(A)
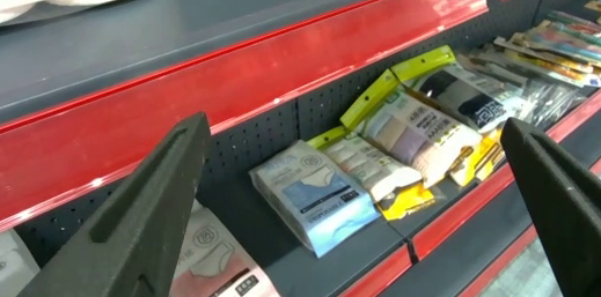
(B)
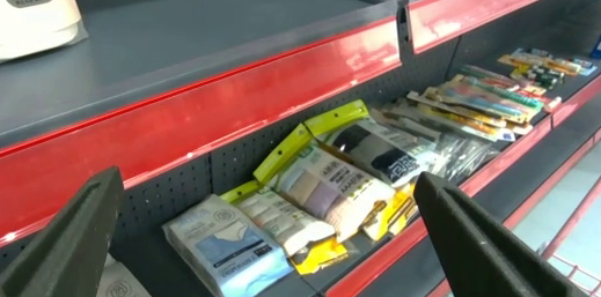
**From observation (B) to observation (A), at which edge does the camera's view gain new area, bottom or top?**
Bottom

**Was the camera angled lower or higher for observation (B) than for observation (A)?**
Higher

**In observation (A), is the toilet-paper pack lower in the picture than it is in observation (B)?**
No

